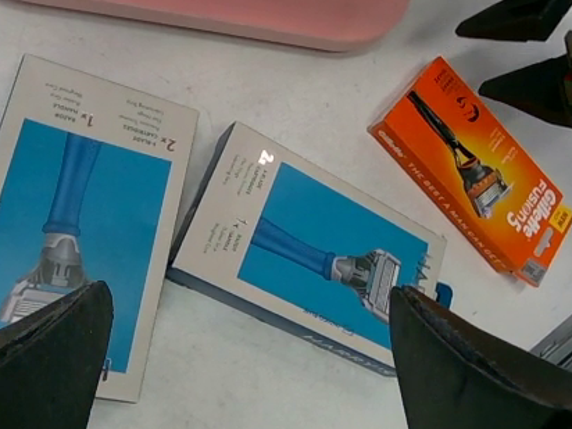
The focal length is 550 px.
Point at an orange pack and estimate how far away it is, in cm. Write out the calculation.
Location: (442, 133)
Opposite edges: (406, 95), (553, 256)
Span in pixels = √((553 - 406)² + (256 - 95)²) = 218 px
Real span ≈ 19.5 cm
Distance = focal length × real span / span in pixels = 550 × 19.5 / 218 = 49.2 cm
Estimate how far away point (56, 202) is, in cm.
31.3
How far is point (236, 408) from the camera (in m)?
0.362
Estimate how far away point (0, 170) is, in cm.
30.5
